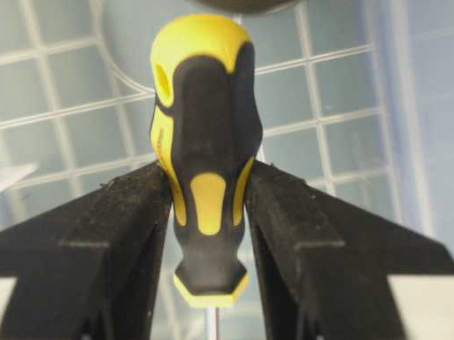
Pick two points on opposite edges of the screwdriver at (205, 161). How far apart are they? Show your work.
Real size ≈ 2.1 cm
Opposite edges: (159, 161), (253, 161)
Size in pixels = 253 - 159 = 94 px
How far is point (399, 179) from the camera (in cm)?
23.6
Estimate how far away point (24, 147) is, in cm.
23.5
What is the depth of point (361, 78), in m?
0.23
